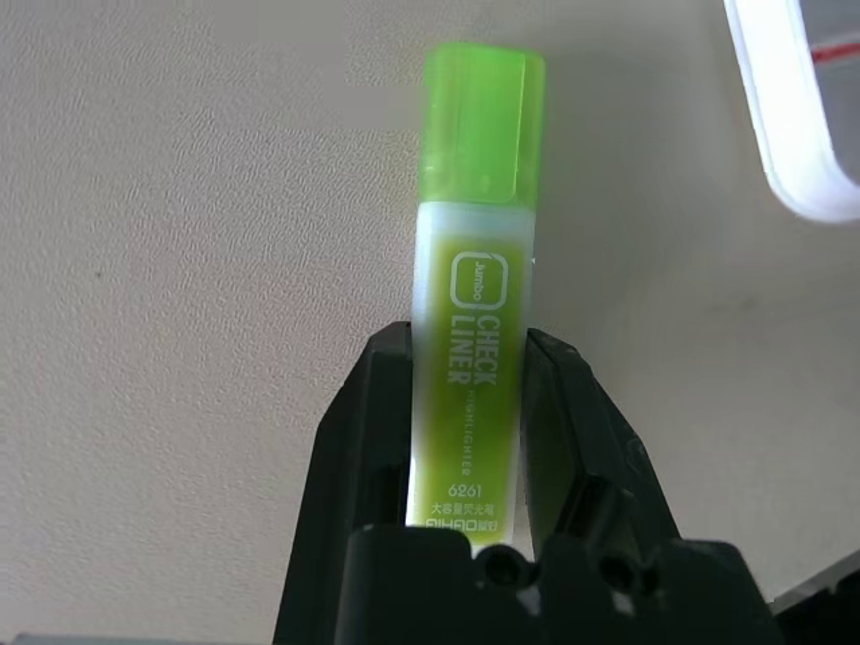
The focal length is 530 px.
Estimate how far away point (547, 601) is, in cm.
5.6
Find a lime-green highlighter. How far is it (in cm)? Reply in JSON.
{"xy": [479, 171], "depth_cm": 10.1}
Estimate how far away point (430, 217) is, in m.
0.103
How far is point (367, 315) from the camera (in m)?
0.117
